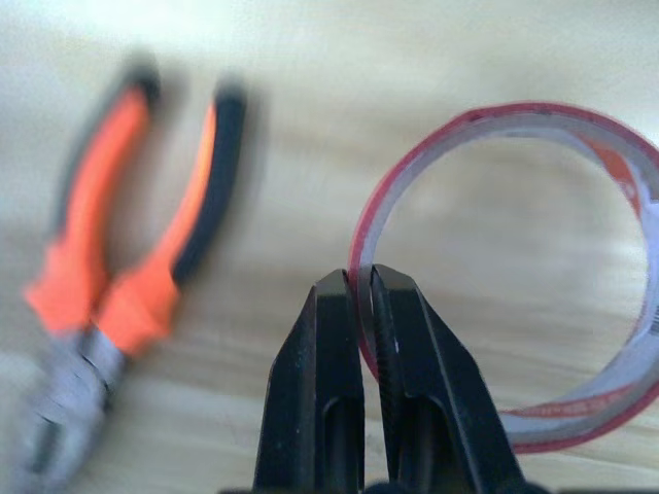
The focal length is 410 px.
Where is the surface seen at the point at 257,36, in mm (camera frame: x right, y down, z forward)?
(-27, -85, 162)

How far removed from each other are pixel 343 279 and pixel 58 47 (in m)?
0.152

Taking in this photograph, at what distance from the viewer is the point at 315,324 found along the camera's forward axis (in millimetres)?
74

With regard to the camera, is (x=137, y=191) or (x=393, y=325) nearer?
(x=393, y=325)

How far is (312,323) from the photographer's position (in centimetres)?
7.5

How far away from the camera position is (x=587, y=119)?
0.101 meters

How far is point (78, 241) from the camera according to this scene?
13.1cm

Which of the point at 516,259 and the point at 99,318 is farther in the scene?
the point at 516,259

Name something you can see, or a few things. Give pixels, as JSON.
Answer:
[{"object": "red tape", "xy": [578, 268]}]

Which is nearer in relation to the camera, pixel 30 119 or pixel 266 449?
pixel 266 449

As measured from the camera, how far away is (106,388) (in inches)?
4.98

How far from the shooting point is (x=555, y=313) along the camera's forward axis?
0.489ft

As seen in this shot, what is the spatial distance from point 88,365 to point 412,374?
0.351 ft

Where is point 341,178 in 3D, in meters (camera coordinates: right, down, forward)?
(0.006, -0.026, 0.154)

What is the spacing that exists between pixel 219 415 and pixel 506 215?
12.6 cm

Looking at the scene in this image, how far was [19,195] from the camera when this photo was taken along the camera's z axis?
145mm

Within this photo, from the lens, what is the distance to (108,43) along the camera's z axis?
0.158 m

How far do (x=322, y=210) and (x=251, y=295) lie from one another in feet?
0.134
